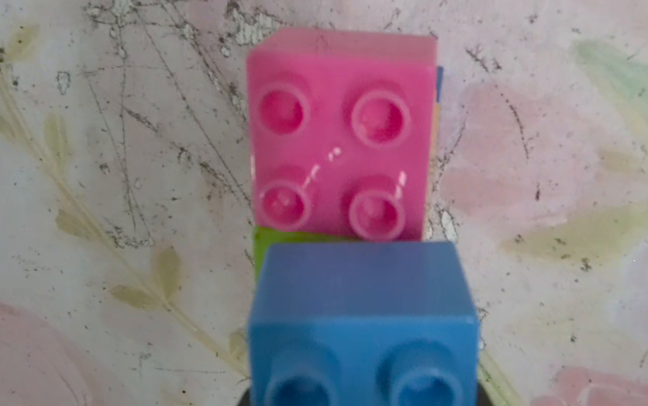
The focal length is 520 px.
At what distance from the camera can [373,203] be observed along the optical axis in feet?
0.29

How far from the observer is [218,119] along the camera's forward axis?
227mm

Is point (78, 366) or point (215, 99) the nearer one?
point (215, 99)

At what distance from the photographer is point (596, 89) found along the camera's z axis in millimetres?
181

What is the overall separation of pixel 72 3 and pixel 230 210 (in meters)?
0.11

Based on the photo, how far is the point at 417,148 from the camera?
0.09 metres

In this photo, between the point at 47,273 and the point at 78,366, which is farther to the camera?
the point at 78,366

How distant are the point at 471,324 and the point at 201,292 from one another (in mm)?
219

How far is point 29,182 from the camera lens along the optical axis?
0.884 feet

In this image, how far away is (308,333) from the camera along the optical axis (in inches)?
2.87

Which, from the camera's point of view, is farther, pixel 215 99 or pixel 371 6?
pixel 215 99

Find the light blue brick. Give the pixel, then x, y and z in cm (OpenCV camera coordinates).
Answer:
(362, 360), at (0.5, 1.9, 7.4)

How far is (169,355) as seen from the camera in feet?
0.98

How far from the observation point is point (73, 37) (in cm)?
22.7

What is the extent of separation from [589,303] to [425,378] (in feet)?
0.58

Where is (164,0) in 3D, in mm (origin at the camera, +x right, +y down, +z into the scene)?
(-64, -78, 208)

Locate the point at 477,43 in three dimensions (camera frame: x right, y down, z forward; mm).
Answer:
(57, -56, 185)

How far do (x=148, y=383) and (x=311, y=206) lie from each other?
25.9cm
